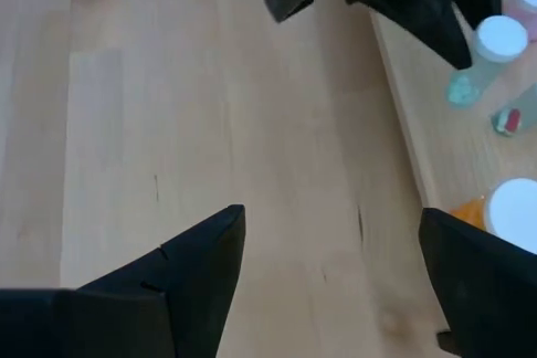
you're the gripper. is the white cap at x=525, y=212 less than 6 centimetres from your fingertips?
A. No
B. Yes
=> A
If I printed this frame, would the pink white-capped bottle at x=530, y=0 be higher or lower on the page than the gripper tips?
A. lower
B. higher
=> B
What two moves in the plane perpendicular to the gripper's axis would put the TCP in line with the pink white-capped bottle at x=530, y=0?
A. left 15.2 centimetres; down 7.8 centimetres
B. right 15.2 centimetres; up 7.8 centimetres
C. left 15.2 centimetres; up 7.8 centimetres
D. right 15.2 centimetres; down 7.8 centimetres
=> B
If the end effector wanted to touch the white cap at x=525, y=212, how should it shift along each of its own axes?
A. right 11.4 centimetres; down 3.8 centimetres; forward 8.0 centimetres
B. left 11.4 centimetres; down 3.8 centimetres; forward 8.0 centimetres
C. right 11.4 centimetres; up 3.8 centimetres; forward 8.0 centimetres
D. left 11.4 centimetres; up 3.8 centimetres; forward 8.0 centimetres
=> A
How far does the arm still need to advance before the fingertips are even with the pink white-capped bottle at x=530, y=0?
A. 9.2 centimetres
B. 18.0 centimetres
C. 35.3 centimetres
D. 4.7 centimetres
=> B
